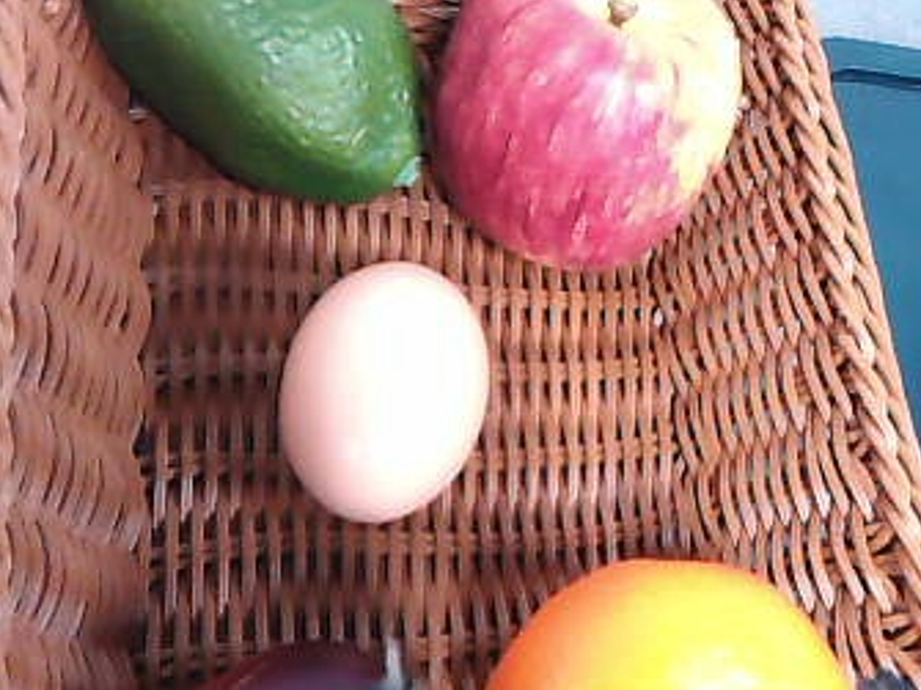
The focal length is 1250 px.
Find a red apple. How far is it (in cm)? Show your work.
Pixel: (581, 97)
Opposite edges: (447, 44), (718, 165)
Apparent span = √((718 − 447)² + (165 − 44)²) = 297 px
Physical span ≈ 6.8 cm
Distance from the camera = focal length × physical span ÷ apparent span = 1250 × 6.8 ÷ 297 = 28.6 cm
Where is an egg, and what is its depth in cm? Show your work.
Pixel: (386, 388)
Opposite edges: (342, 518), (426, 267)
Apparent span = √((426 − 342)² + (518 − 267)²) = 265 px
Physical span ≈ 5.8 cm
Distance from the camera = focal length × physical span ÷ apparent span = 1250 × 5.8 ÷ 265 = 27.4 cm
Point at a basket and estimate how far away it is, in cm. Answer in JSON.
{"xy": [39, 306], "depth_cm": 23.2}
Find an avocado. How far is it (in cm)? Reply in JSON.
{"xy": [251, 26], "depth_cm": 26.3}
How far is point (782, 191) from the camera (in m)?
0.316
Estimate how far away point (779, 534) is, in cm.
29.8
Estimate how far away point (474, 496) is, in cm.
29.7
